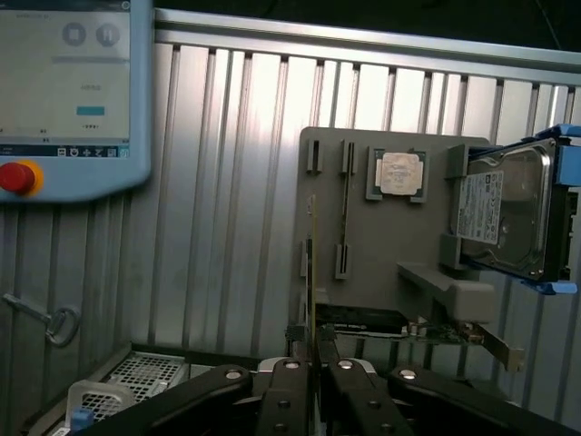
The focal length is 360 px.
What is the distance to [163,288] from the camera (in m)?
0.401

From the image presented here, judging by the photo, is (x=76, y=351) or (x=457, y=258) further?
(x=76, y=351)

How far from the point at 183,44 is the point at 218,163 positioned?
0.136 metres

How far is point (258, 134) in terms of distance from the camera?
393 millimetres

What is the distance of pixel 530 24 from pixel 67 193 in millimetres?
1478

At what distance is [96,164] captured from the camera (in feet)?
1.176

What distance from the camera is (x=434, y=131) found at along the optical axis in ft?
1.283

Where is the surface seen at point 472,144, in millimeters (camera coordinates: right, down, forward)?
(180, -76, 349)

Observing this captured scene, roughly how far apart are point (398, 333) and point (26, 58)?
45.8cm

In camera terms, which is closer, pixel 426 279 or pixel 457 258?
pixel 426 279

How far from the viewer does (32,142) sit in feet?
1.190

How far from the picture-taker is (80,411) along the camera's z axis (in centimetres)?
24.7

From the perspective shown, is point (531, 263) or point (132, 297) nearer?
point (531, 263)

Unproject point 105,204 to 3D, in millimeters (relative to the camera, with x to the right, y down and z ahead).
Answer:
(-205, -20, 397)

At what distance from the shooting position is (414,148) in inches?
14.87

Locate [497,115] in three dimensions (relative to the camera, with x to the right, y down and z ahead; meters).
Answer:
(0.230, -0.118, 0.391)

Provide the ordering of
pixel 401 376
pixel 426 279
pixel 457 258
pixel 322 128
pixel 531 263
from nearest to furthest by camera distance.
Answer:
pixel 401 376 → pixel 531 263 → pixel 426 279 → pixel 457 258 → pixel 322 128

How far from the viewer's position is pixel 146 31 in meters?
0.362

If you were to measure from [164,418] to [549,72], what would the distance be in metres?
0.488

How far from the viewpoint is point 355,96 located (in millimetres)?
393

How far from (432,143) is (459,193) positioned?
0.204 ft

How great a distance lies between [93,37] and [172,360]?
0.350m

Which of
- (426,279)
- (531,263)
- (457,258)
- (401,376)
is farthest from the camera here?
(457,258)
